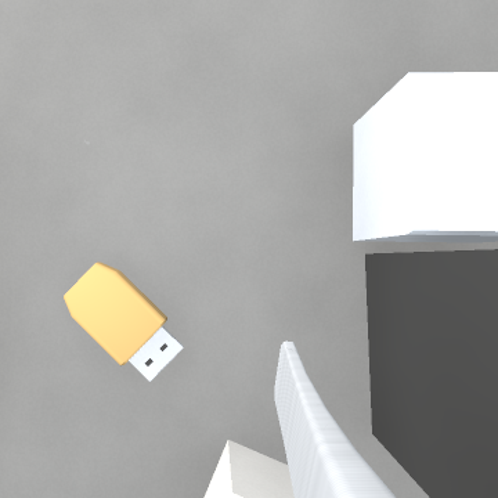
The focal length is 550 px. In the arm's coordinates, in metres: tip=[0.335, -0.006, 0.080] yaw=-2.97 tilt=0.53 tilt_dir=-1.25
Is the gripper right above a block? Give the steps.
Block: at (471, 159)
Going straight down, the gripper lands at: (140, 340)
Error right in the image ~ 0.075 m
Error up in the image ~ 0.046 m
Image right, in the arm's axes = (cos(yaw), sin(yaw)) = (cos(-2.97), sin(-2.97)) = (-0.985, -0.171)
Image up, in the arm's axes = (-sin(yaw), cos(yaw)) = (0.171, -0.985)
Move = error right * image right + error up * image up = 0.075 * (-0.985, -0.171) + 0.046 * (0.171, -0.985) = (-0.066, -0.058) m
Goal = tip + move = (0.335, -0.006) + (-0.066, -0.058) = (0.269, -0.064) m
Length of the move = sqrt((-0.066)**2 + (-0.058)**2) = 0.088 m
Lined up (within 0.02 m)? 0.088 >= 0.02, so no
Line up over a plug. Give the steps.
Plug: at (122, 320)
Going straight down, the gripper lands at: (140, 340)
Error right in the image ~ -0.005 m
Error up in the image ~ 0.006 m
Image right, in the arm's axes = (cos(yaw), sin(yaw)) = (cos(-2.97), sin(-2.97)) = (-0.985, -0.171)
Image up, in the arm's axes = (-sin(yaw), cos(yaw)) = (0.171, -0.985)
Move = error right * image right + error up * image up = -0.005 * (-0.985, -0.171) + 0.006 * (0.171, -0.985) = (0.006, -0.005) m
Goal = tip + move = (0.335, -0.006) + (0.006, -0.005) = (0.341, -0.011) m
Length of the move = sqrt(0.006**2 + (-0.005)**2) = 0.008 m
Lined up before moving (within 0.02 m)? 0.008 < 0.02, so yes
